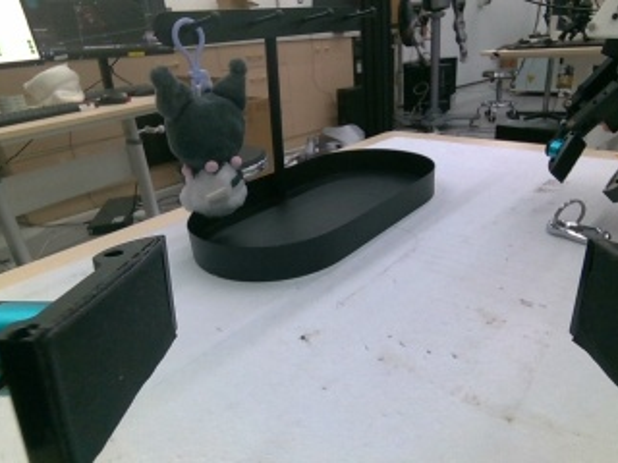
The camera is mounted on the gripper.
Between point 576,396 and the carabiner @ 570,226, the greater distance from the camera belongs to the carabiner @ 570,226.
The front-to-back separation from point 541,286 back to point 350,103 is 2.89 m.
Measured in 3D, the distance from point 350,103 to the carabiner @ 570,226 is 2.98 m.
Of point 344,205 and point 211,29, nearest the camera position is point 211,29.
